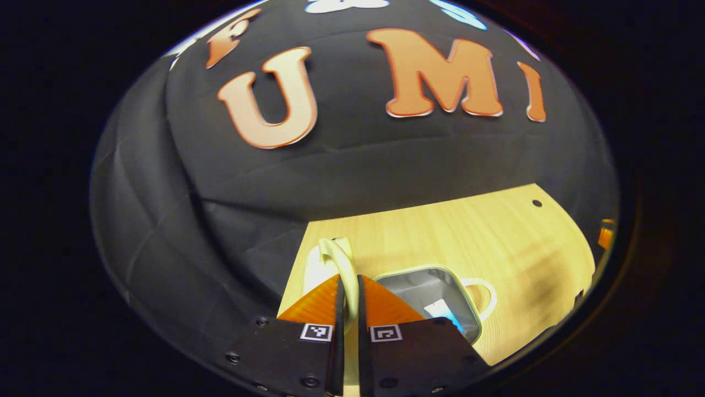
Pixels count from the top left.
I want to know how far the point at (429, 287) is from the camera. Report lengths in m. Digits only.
0.391
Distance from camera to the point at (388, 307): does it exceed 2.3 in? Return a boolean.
True
